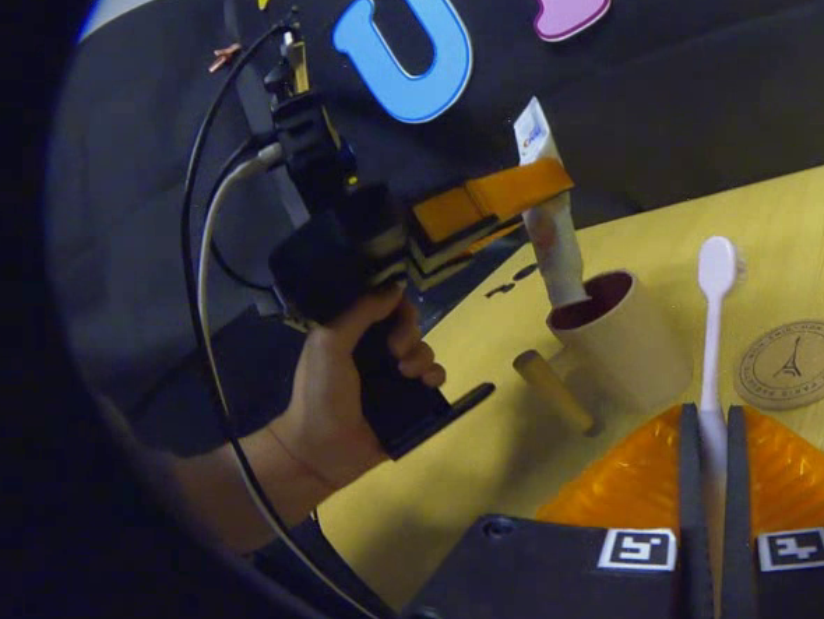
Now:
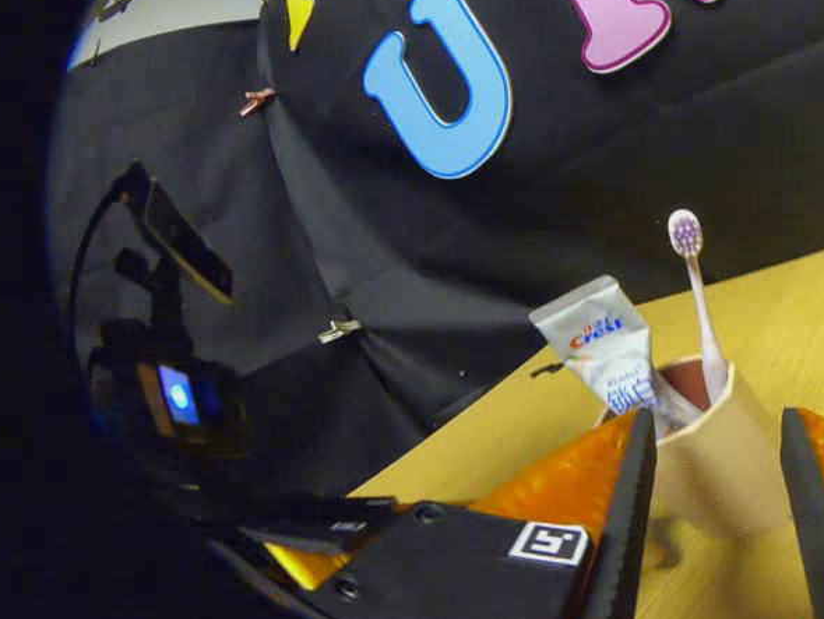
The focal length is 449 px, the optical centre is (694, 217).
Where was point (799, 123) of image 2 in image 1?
[711, 90]
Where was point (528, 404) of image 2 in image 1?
[485, 323]
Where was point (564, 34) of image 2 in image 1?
[520, 6]
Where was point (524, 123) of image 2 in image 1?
[481, 77]
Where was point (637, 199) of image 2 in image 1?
[572, 142]
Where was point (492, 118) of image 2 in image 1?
[454, 73]
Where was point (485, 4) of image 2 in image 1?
out of view
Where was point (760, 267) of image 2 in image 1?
[677, 203]
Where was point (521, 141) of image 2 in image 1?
[477, 91]
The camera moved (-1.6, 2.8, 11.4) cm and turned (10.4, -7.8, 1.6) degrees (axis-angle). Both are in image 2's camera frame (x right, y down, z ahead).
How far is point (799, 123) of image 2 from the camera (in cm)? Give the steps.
In image 1: (711, 90)
Lens distortion: too large to triangulate
Depth ≈ 43.8 cm
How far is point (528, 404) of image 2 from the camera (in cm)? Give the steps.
In image 1: (485, 323)
Lens distortion: too large to triangulate
Depth ≈ 51.5 cm
